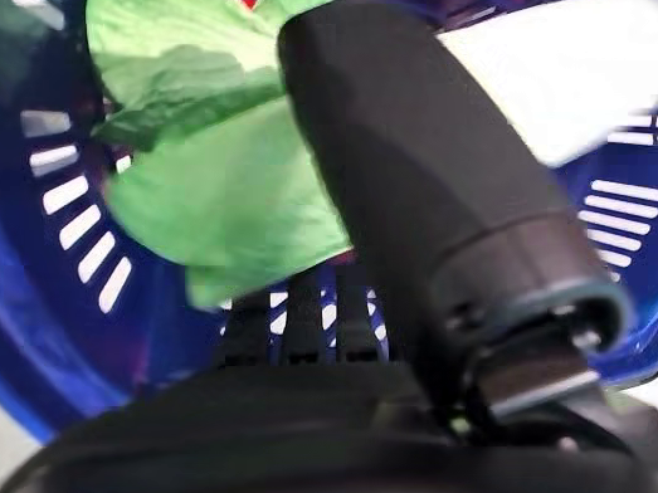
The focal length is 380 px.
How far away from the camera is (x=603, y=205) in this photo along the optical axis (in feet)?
1.073

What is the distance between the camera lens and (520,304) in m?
0.048

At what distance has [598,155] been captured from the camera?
0.335 m

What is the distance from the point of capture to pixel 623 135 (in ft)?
1.045

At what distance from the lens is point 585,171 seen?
1.122 ft

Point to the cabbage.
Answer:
[573,77]

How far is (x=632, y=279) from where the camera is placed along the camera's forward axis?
0.294m
